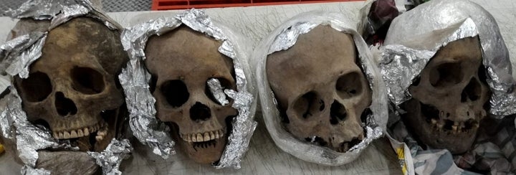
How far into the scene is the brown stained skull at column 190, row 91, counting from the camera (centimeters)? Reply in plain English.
The z-distance from the camera to the brown stained skull at column 190, row 91 is 104.9 centimeters.

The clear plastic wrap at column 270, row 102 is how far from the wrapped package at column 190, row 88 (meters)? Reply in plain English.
In the real scene, the wrapped package at column 190, row 88 and the clear plastic wrap at column 270, row 102 are separated by 0.122 meters, point to point.

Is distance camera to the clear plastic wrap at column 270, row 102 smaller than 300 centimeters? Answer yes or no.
Yes.

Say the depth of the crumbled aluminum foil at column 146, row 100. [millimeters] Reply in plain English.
The estimated depth of the crumbled aluminum foil at column 146, row 100 from the camera is 1061 millimeters.

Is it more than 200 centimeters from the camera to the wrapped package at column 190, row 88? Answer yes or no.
No.

